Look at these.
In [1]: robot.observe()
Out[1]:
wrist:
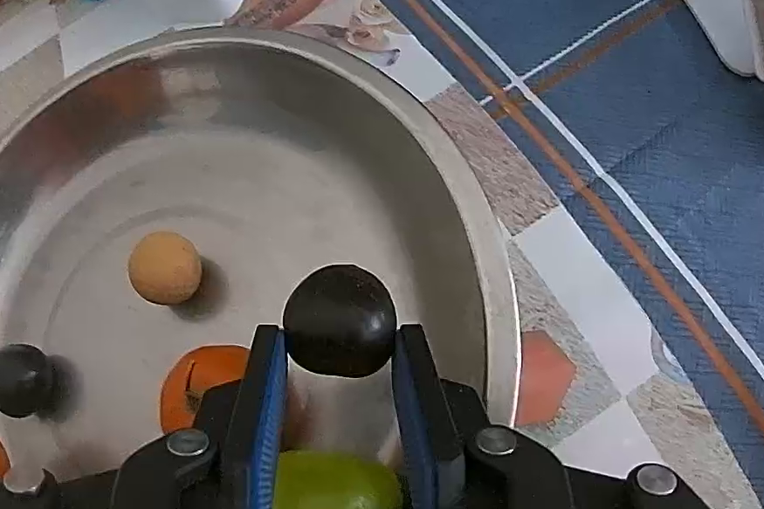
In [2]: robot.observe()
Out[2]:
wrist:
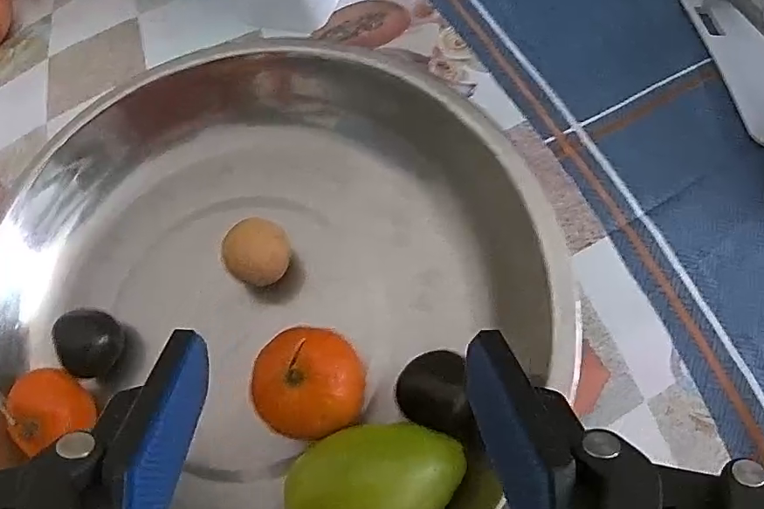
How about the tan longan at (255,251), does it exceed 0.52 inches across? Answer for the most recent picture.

yep

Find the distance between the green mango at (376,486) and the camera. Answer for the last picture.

Along the camera's viewing axis, the green mango at (376,486) is 5.2 inches out.

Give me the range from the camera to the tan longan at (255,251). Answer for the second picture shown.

The camera is separated from the tan longan at (255,251) by 7.4 inches.

